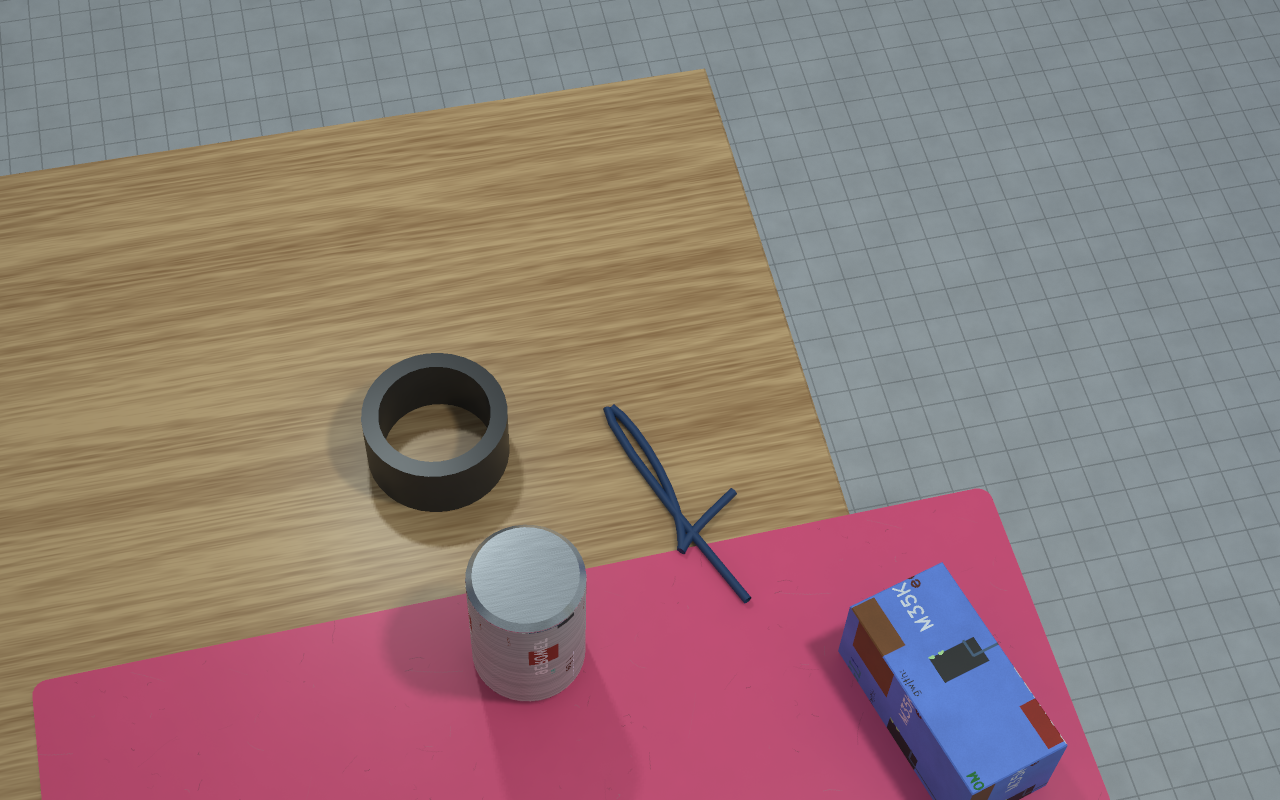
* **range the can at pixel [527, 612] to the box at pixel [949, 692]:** 0.26 metres
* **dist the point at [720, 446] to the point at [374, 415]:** 0.24 metres
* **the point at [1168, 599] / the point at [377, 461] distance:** 1.13 metres
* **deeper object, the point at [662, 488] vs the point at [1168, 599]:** the point at [1168, 599]
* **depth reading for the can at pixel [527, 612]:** 1.19 metres
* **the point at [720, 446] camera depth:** 1.39 metres
